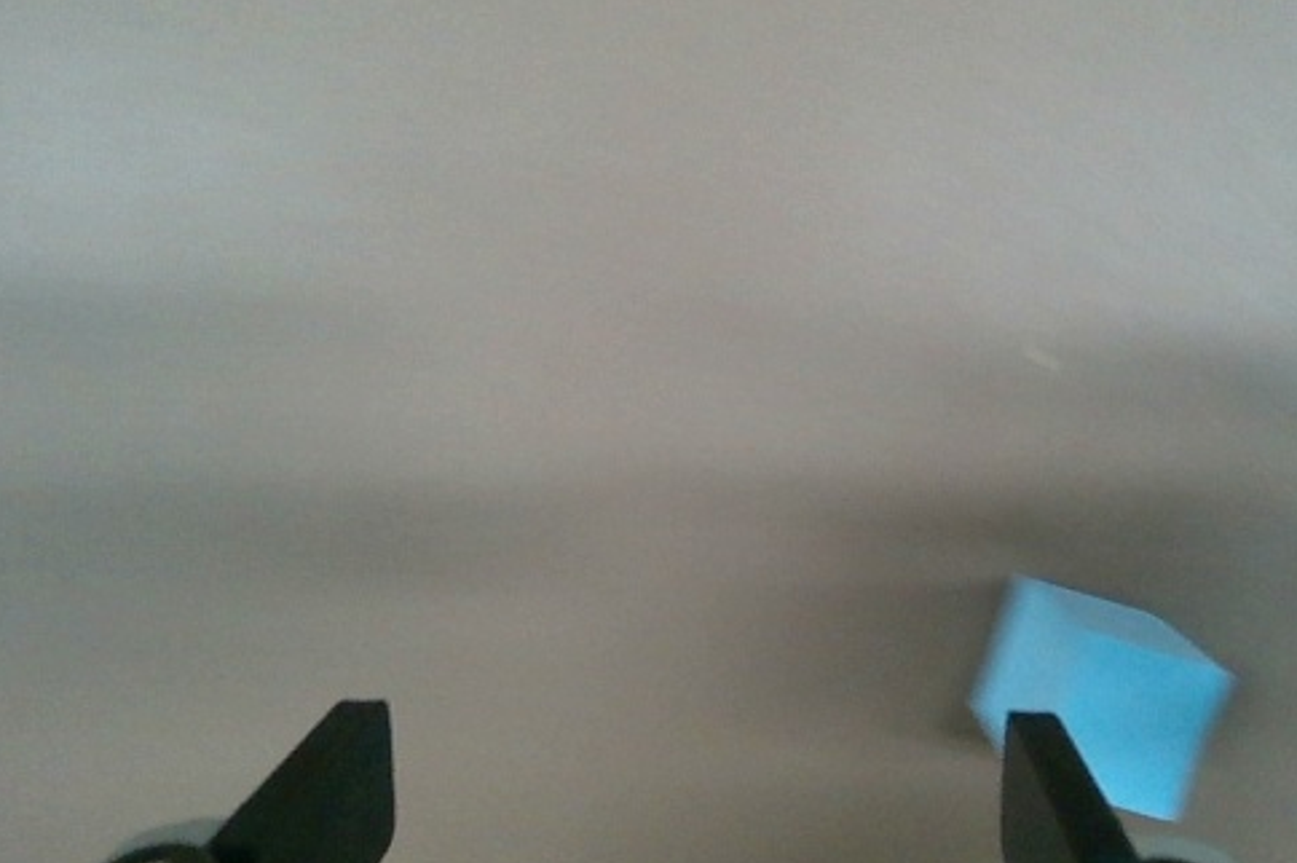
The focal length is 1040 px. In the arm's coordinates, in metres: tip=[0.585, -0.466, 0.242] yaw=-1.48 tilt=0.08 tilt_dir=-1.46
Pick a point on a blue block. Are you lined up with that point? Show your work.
Blue block: at (1140, 698)
Spot straight below the gripper: (688, 484)
Error right in the image ≈ 0.147 m
Error up in the image ≈ -0.063 m
Image right, in the arm's axes = (cos(yaw), sin(yaw)) = (cos(-1.48), sin(-1.48)) = (0.091, -0.996)
Image up, in the arm's axes = (-sin(yaw), cos(yaw)) = (0.996, 0.091)
Move = error right × image right + error up × image up = 0.147 × (0.091, -0.996) + (-0.063) × (0.996, 0.091) = (-0.049, -0.152) m
Target = tip + move = (0.585, -0.466) + (-0.049, -0.152) = (0.536, -0.618) m
Distance to move = √((-0.049)² + (-0.152)²) = 0.160 m
Lined up (within 0.02 m)? 0.160 ≥ 0.02, so no
